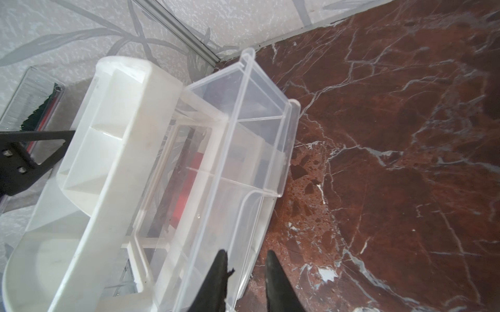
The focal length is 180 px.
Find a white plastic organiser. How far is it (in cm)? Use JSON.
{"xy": [99, 258], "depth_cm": 14.5}
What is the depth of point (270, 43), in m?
0.445
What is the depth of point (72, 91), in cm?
47.7
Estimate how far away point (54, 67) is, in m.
0.448
